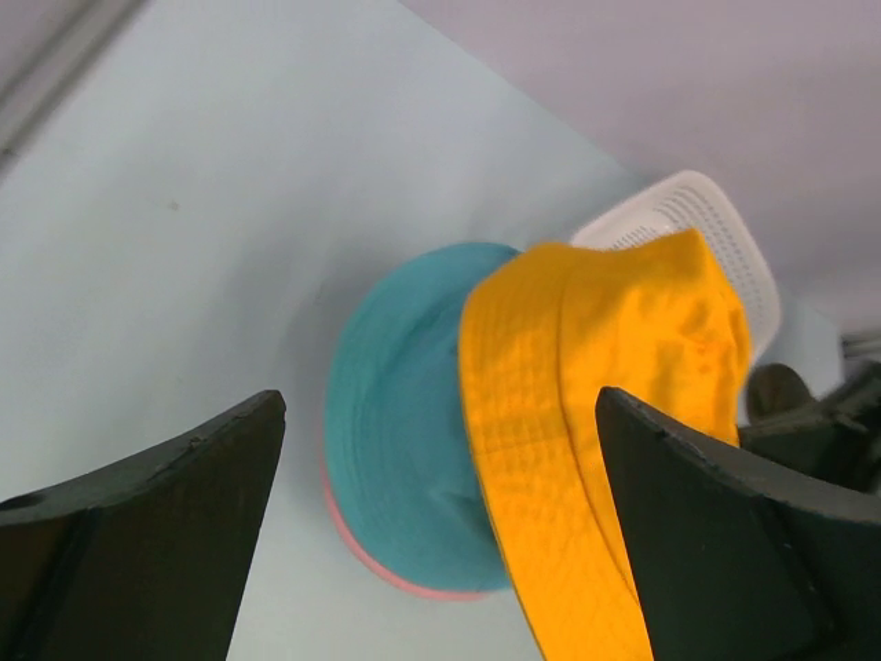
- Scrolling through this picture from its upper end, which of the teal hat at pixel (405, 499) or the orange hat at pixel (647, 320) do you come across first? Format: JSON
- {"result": "the orange hat"}
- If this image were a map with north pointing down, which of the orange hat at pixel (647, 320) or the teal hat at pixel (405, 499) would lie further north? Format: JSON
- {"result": "the teal hat"}
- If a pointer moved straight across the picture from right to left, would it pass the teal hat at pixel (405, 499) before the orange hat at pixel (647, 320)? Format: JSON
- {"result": "no"}
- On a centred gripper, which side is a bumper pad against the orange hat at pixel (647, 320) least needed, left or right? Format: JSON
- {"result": "left"}
